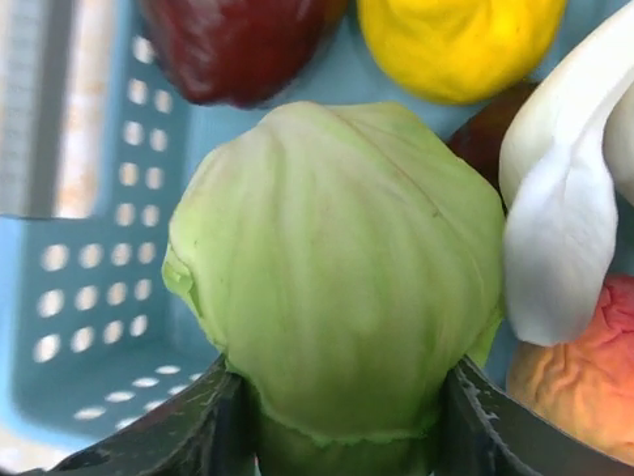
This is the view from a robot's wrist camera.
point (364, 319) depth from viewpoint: 11.0 cm
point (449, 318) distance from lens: 11.4 cm
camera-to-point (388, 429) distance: 11.3 cm
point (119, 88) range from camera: 20.2 cm
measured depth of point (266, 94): 19.2 cm
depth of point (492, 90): 18.3 cm
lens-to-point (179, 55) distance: 17.7 cm
